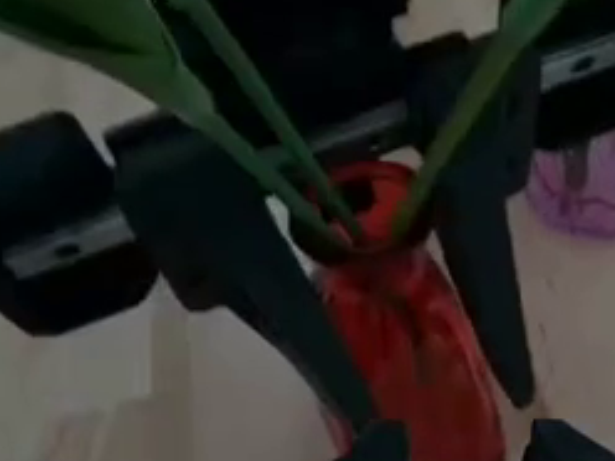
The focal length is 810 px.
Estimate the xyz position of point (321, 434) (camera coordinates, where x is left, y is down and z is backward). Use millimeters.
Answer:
(-5, 71, -275)

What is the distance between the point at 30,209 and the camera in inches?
7.21

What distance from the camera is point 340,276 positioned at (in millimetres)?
194

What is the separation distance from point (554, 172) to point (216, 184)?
0.173 m

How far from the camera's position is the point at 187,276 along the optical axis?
0.186 metres

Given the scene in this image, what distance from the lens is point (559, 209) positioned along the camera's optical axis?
12.26 inches

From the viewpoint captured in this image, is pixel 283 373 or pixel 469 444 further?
pixel 283 373

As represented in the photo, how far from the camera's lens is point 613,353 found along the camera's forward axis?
0.896 ft

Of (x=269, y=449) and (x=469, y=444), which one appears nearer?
(x=469, y=444)

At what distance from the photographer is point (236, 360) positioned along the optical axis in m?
0.305

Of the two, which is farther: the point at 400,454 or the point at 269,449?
the point at 269,449

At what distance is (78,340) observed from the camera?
0.328 meters

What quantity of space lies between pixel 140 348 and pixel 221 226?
0.159 meters

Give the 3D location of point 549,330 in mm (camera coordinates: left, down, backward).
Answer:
(-89, 37, -285)

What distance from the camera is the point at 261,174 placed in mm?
164

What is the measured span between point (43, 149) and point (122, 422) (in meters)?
0.143

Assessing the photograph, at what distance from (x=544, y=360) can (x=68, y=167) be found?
0.175 metres
